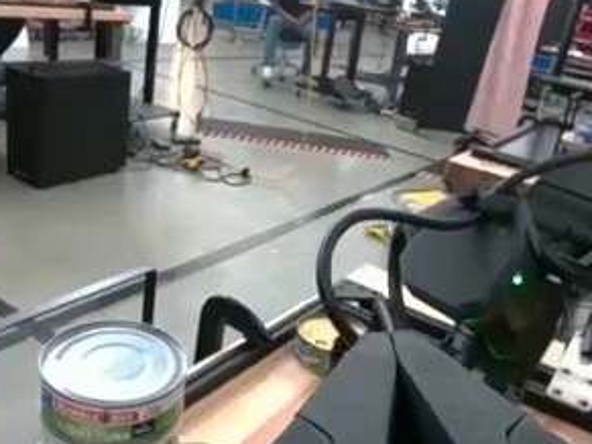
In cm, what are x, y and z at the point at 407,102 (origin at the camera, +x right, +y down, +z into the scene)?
(95.3, -100.2, 557.1)

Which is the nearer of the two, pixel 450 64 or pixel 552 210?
pixel 552 210

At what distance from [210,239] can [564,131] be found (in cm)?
164.9

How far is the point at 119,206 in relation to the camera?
333.8 cm

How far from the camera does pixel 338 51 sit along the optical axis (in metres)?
5.853

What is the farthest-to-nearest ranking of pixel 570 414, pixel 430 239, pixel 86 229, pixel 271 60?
pixel 271 60 → pixel 86 229 → pixel 570 414 → pixel 430 239

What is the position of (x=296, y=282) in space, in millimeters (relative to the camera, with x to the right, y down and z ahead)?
(5, 263, 2877)

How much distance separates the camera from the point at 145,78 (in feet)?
15.109

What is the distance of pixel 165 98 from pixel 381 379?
16.118ft

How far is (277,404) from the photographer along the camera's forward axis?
65.9 centimetres

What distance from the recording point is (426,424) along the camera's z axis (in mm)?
77

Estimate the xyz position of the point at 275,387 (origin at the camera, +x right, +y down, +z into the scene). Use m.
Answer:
(-0.020, 0.173, 0.684)

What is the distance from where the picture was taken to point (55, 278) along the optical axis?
2596 mm

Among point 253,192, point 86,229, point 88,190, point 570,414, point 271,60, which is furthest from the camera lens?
point 271,60

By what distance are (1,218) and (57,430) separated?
288.0 cm

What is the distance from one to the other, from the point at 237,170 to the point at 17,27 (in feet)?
4.588

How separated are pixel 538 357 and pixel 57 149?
3.287m

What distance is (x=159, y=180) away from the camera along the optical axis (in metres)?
3.763

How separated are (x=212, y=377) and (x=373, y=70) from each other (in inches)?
212.94

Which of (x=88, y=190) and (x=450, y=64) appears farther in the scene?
(x=450, y=64)

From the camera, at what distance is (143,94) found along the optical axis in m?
4.625

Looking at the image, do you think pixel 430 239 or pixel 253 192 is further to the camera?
pixel 253 192

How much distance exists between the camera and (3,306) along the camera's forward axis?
92.60 inches
